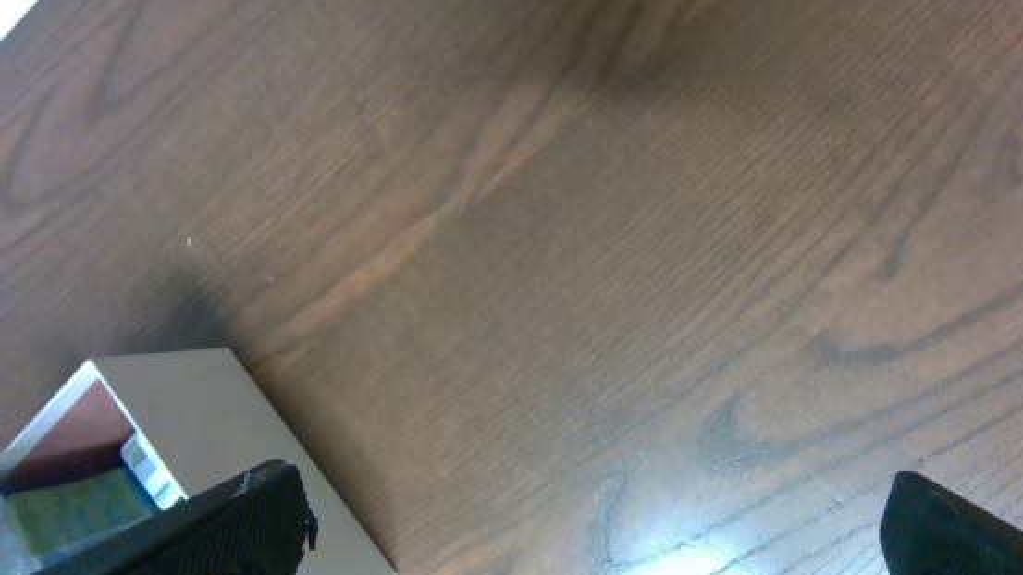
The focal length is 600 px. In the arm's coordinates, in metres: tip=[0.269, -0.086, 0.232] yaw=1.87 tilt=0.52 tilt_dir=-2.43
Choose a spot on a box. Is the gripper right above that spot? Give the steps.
Box: pixel (182, 400)
Where the gripper would land: (687, 379)
Gap right in the image ≈ -0.278 m
Gap up in the image ≈ -0.015 m
Image right, in the arm's axes = (cos(yaw), sin(yaw)) = (cos(1.87), sin(1.87)) = (-0.295, 0.956)
Image up, in the arm's axes = (-sin(yaw), cos(yaw)) = (-0.956, -0.295)
Move = gap right × image right + gap up × image up = -0.278 × (-0.295, 0.956) + (-0.015) × (-0.956, -0.295) = (0.096, -0.261) m
New position = tip + move = (0.269, -0.086) + (0.096, -0.261) = (0.365, -0.347) m
Length of the move = √(0.096² + (-0.261)²) = 0.278 m
Lined up (within 0.02 m)? 0.278 ≥ 0.02, so no
